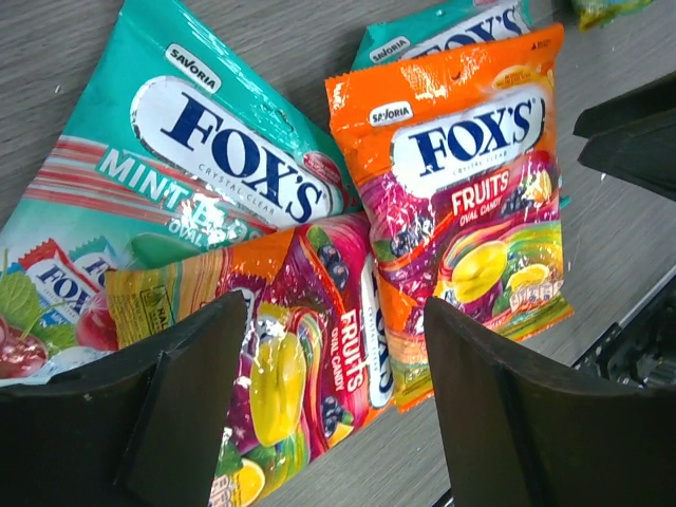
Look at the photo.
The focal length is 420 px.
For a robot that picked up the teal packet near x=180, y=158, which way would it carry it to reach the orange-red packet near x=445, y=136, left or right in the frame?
right
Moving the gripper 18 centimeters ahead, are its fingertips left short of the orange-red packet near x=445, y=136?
no
